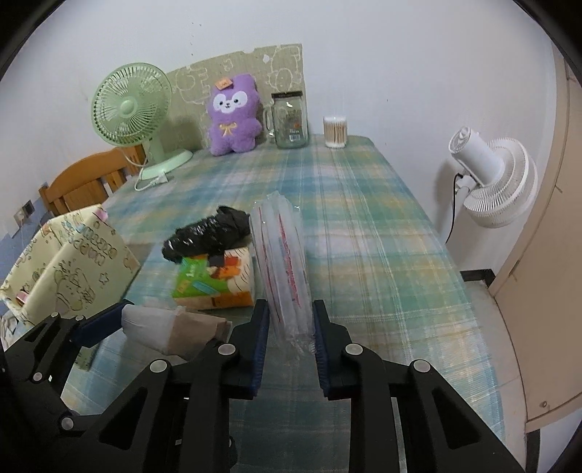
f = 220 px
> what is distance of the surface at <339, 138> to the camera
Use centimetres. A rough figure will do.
About 46 cm
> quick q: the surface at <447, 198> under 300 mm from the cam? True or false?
False
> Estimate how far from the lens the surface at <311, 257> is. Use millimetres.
About 225 mm
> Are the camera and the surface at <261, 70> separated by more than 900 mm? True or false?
False
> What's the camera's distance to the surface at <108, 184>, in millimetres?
About 658 mm
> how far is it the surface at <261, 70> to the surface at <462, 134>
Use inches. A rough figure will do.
About 21 in
